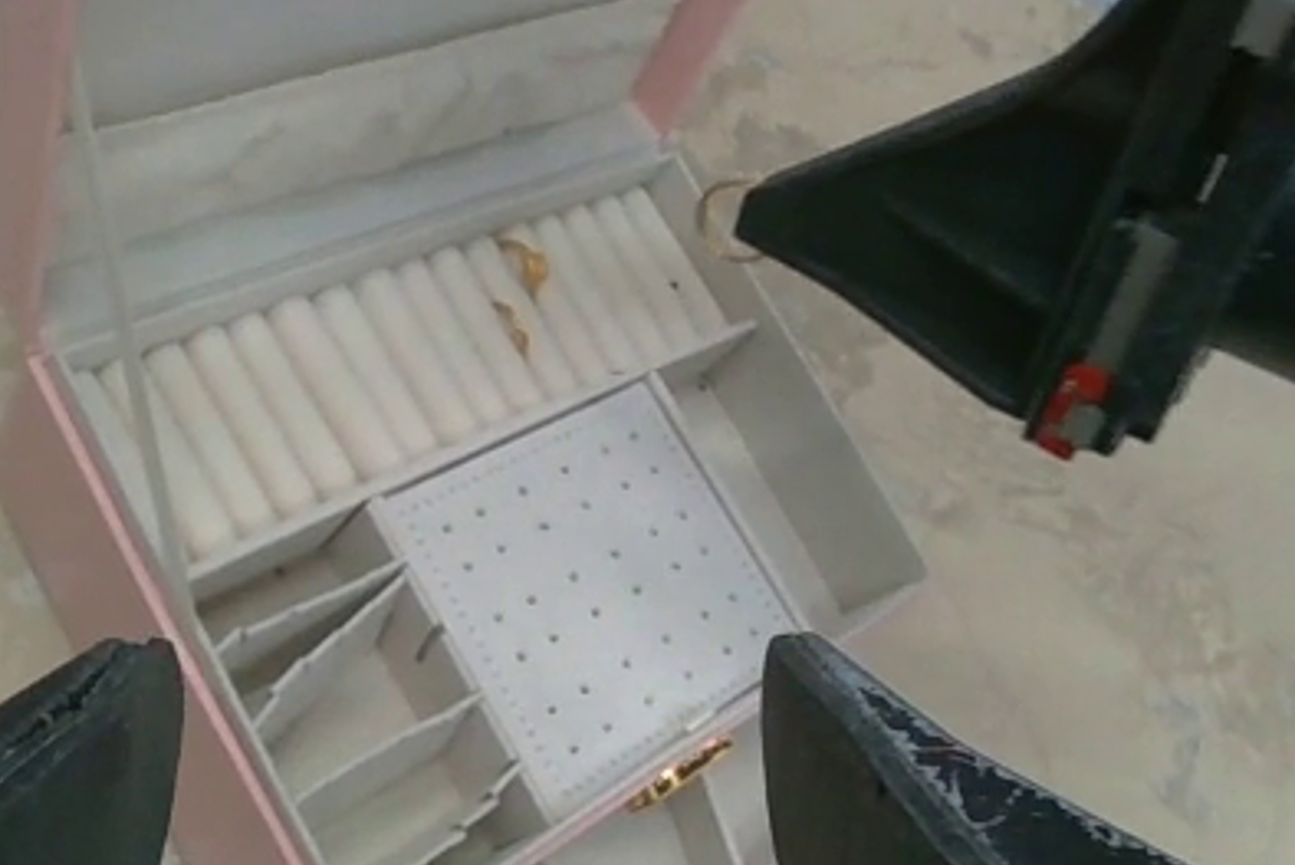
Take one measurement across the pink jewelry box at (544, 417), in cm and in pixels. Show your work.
Physical span ≈ 25.3 cm
Edge pixels: (6, 414), (835, 420)
Span in pixels = √((835 - 6)² + (420 - 414)²) = 829 px
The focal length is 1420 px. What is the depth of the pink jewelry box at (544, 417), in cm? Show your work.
Distance = focal length · physical span / span in pixels = 1420 · 25.3 / 829 = 43.3 cm
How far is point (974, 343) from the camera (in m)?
0.289
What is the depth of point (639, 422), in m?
0.432
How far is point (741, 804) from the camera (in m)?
0.472
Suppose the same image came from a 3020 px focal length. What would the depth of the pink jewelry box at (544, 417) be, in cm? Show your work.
Distance = focal length · physical span / span in pixels = 3020 · 25.3 / 829 = 92.2 cm
